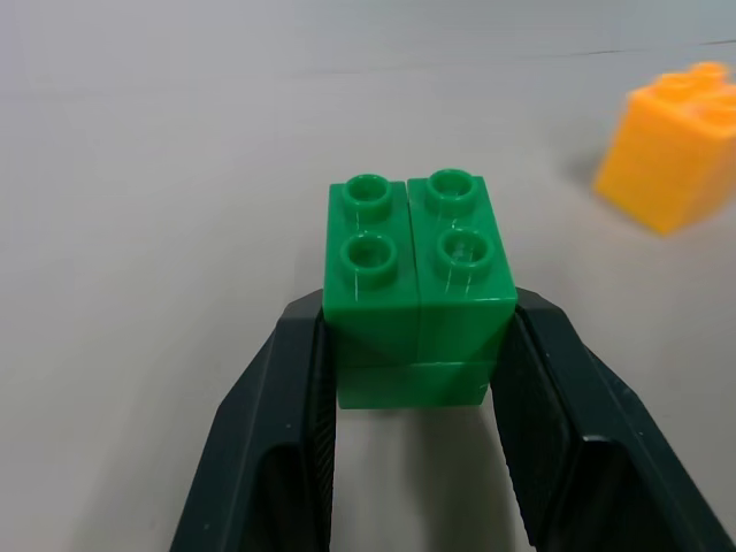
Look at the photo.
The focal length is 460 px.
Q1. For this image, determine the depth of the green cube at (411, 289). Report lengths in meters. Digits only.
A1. 0.077

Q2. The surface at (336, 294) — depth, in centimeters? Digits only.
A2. 7.8

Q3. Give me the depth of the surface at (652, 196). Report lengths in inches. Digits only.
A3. 5.9

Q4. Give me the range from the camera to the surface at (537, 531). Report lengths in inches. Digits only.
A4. 2.8

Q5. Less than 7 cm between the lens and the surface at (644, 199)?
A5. No

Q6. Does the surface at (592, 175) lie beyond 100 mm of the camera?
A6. Yes

